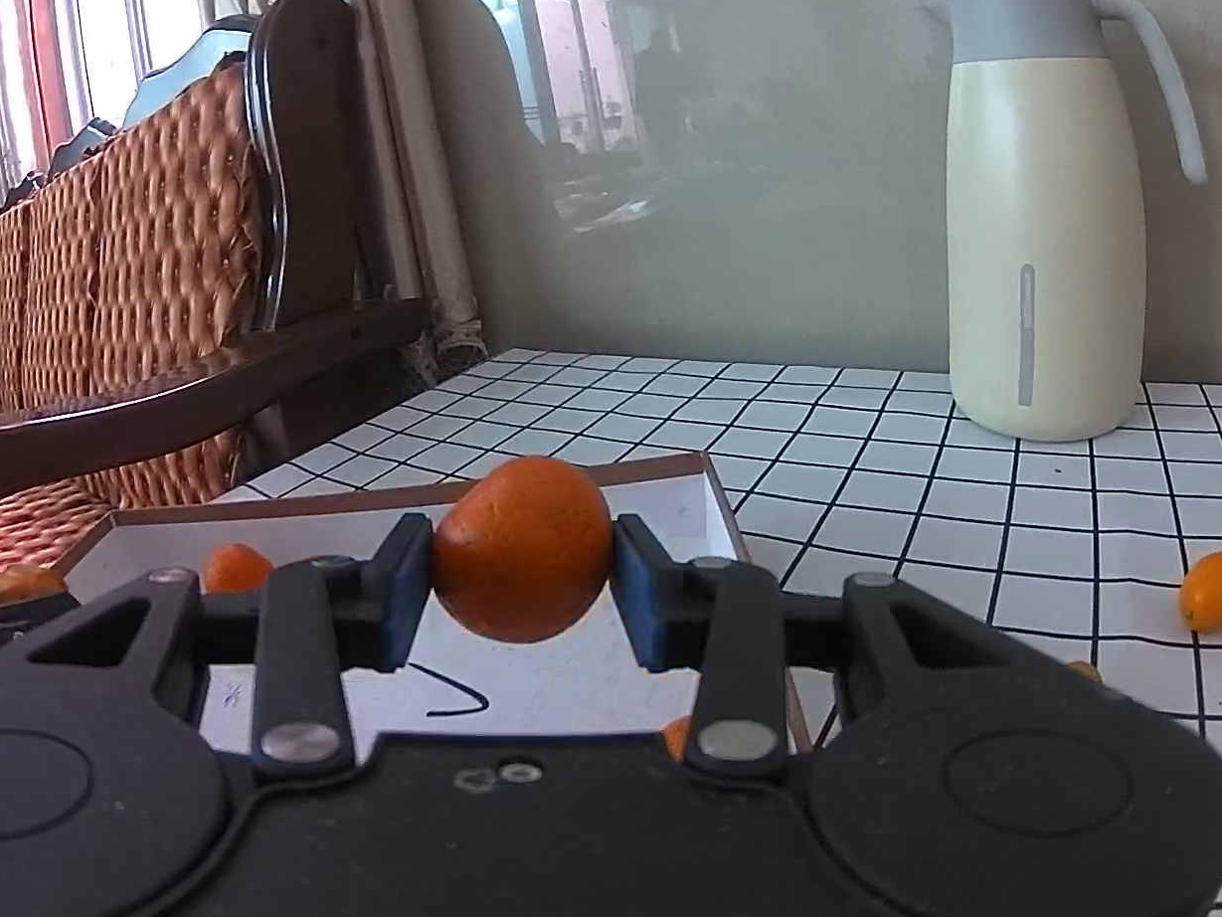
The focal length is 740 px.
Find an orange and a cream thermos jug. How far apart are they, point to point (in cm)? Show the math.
Orange: pixel (520, 561), depth ≈ 12.1 cm
Cream thermos jug: pixel (1045, 184), depth ≈ 31.5 cm
Offset across the image ≈ 30.5 cm
Depth offset = 31.5 − 12.1 = 19.4 cm
Distance = √(offset across the image² + depth offset²) = √(30.5² + 19.4²) = 36.1 cm
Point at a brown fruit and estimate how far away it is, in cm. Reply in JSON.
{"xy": [18, 584], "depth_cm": 19.1}
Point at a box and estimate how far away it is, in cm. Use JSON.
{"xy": [576, 682], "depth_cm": 26.7}
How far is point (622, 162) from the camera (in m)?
0.638
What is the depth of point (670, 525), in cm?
34.2
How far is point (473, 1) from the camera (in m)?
0.679
